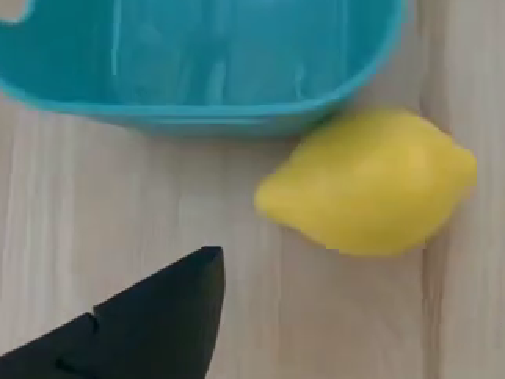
In image terms, the vertical direction the teal tupperware must move to reach the lemon is down.
Left/right direction to push the teal tupperware to the lemon: right.
